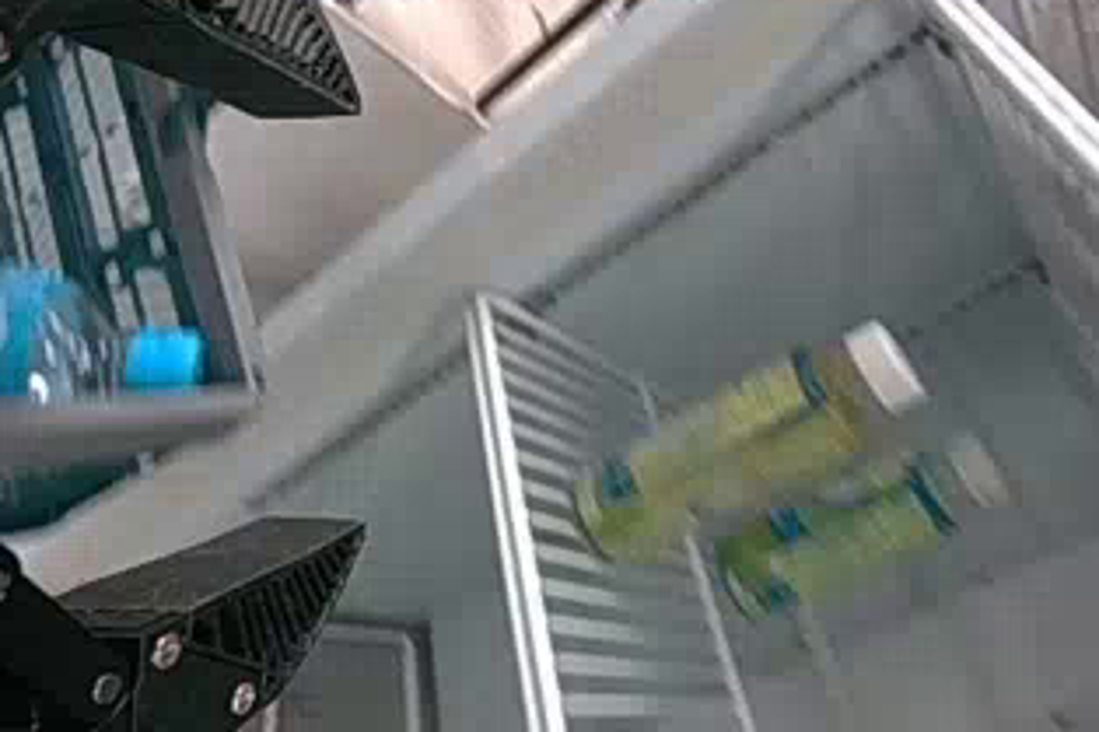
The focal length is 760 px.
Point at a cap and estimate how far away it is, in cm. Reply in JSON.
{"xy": [876, 351], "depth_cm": 33.9}
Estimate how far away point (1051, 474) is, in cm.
54.8
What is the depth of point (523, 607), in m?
0.325
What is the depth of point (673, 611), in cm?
45.8
